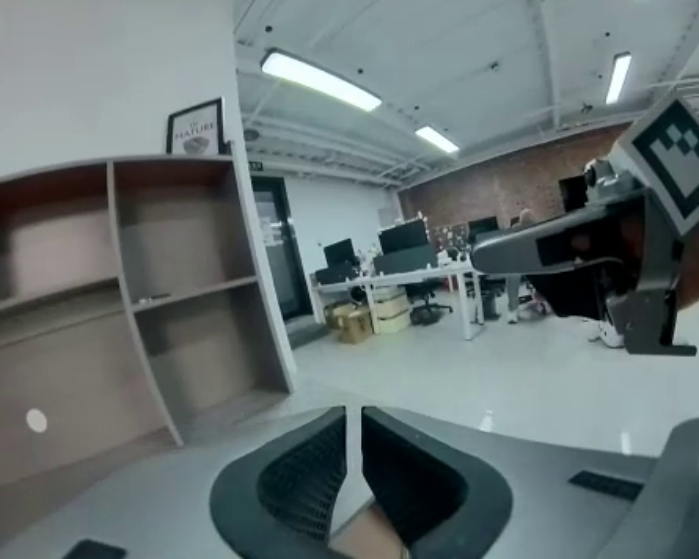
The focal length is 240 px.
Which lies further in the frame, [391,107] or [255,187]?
[255,187]

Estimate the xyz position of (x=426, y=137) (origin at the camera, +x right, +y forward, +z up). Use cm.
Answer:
(114.8, 317.9, 215.1)

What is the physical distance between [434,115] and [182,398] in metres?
4.265

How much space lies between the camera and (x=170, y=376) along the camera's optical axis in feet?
1.431

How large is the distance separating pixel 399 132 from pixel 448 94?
103.9 centimetres

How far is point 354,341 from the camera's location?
10.135ft

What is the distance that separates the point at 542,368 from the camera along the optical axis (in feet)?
4.369

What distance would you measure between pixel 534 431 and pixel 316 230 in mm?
4137

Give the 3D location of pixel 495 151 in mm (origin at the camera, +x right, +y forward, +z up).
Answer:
(3037, 4162, 2716)

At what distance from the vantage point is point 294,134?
2771mm

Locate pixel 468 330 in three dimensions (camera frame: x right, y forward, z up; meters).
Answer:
(1.258, 2.287, -0.530)

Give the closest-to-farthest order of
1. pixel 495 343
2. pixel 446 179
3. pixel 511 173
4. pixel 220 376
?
pixel 220 376 < pixel 495 343 < pixel 511 173 < pixel 446 179

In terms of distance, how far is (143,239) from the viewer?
1.423 feet

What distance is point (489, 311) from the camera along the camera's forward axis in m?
2.805

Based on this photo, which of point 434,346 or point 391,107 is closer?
point 434,346

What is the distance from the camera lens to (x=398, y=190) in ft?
19.091

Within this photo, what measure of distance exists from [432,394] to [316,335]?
8.473ft

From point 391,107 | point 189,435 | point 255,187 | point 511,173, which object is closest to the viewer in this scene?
point 189,435

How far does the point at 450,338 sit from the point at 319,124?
317.8 cm

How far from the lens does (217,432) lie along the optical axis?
387mm

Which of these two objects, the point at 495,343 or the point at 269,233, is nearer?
the point at 495,343

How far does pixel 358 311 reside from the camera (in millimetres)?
3170

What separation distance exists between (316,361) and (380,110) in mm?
3349
